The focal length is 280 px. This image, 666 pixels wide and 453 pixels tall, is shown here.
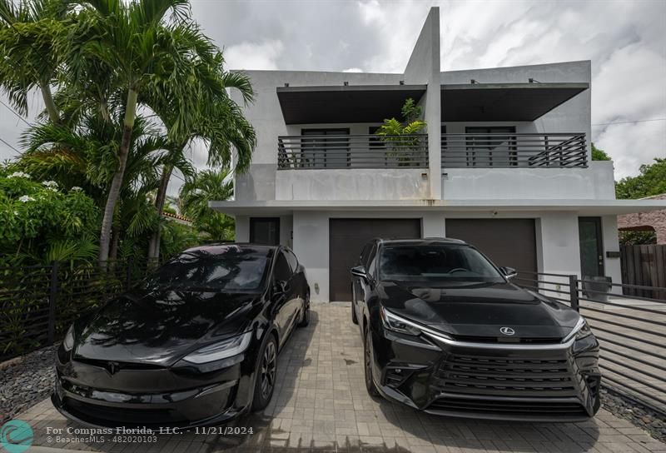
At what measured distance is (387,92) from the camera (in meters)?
8.17

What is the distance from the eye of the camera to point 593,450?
7.68 feet

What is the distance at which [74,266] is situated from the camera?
479cm

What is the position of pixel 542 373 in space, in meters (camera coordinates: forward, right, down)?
(2.24, 1.70, 1.19)

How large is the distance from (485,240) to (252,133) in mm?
7292

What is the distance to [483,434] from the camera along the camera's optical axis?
249 centimetres

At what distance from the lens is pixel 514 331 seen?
7.59 ft

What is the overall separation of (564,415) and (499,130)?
33.9 ft

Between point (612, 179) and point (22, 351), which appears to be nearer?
point (22, 351)

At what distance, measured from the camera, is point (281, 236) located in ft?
29.0

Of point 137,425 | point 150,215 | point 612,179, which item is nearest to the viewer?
point 137,425

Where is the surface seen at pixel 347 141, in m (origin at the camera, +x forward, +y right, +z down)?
(9.62, 0.51, -2.96)

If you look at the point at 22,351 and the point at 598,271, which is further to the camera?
the point at 598,271

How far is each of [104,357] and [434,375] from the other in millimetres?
2680

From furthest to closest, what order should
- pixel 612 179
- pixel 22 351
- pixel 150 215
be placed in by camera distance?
pixel 612 179 → pixel 150 215 → pixel 22 351

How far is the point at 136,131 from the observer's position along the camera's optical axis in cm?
597

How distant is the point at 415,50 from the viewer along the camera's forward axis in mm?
9250

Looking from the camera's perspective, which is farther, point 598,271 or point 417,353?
point 598,271

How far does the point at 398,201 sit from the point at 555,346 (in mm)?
5346

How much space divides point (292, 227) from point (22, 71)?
618 centimetres

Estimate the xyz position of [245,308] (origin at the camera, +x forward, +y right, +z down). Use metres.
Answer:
(2.86, -0.91, 0.85)

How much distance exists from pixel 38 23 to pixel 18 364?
5.28 meters

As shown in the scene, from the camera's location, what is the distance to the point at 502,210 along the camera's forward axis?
7758 millimetres
